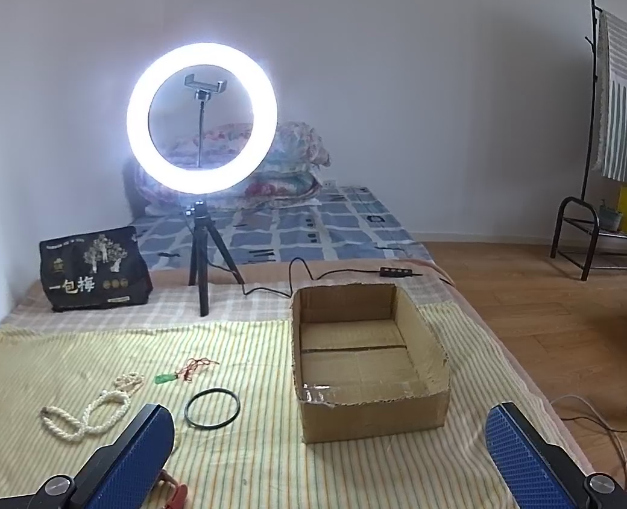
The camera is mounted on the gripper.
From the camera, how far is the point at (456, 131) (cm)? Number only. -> 178.0
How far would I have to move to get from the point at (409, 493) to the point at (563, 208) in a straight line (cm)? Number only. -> 197.7
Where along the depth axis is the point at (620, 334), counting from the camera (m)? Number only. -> 1.057
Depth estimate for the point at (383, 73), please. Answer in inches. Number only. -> 65.8
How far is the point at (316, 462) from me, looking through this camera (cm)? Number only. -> 33.5
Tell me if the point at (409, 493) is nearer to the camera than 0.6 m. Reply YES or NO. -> YES
